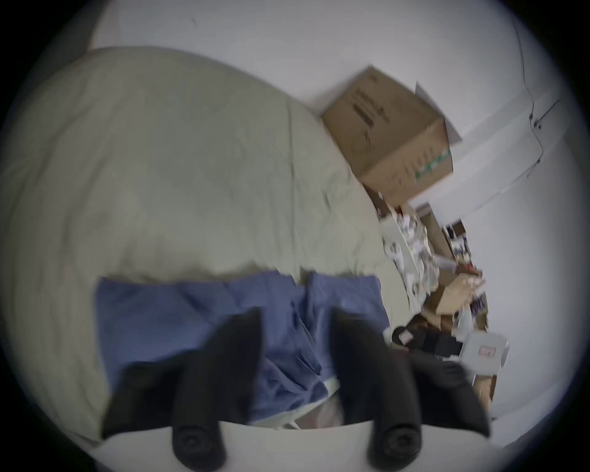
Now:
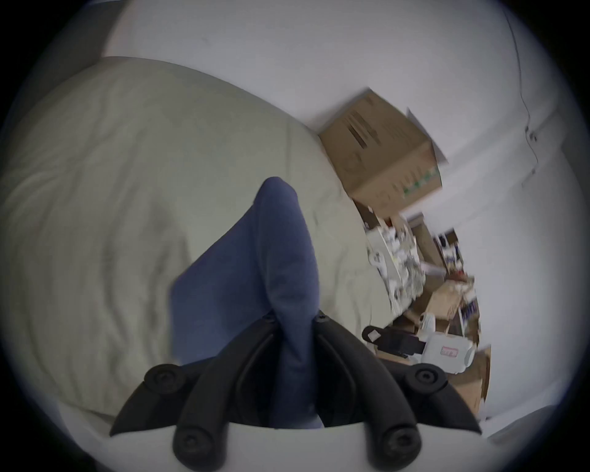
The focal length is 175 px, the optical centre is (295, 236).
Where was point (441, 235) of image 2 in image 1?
[448, 226]
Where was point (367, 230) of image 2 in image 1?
[380, 217]
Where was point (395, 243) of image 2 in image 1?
[410, 232]
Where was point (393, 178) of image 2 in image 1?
[406, 160]
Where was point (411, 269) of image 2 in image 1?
[425, 262]
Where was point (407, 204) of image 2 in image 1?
[417, 191]
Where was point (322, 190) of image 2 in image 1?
[331, 171]
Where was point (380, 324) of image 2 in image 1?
[403, 323]
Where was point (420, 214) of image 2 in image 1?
[427, 204]
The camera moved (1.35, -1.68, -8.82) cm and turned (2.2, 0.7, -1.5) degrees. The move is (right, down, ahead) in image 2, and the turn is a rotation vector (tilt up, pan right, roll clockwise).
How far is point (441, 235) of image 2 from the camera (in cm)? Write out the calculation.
Match in image 1: (448, 226)
Lens distortion: too large to triangulate
Estimated depth ≈ 196.1 cm
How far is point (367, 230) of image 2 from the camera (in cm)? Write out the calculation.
Match in image 1: (380, 217)
Lens distortion: too large to triangulate
Estimated depth ≈ 78.1 cm
